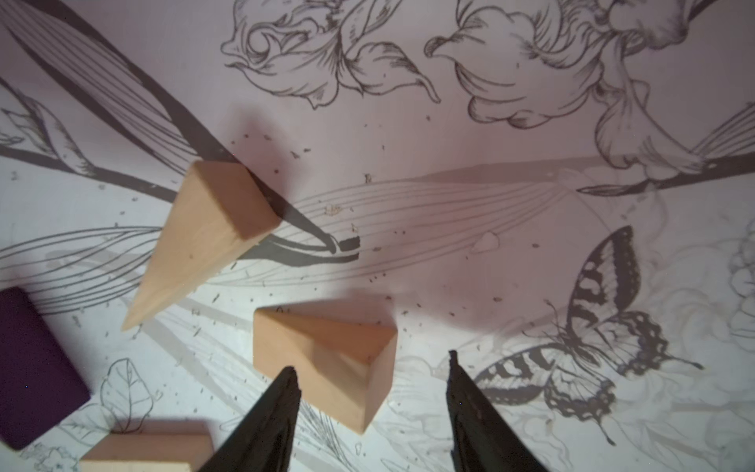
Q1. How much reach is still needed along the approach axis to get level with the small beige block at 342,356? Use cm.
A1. approx. 0.6 cm

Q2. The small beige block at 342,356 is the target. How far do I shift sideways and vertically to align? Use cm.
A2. left: 1.1 cm, then up: 0.5 cm

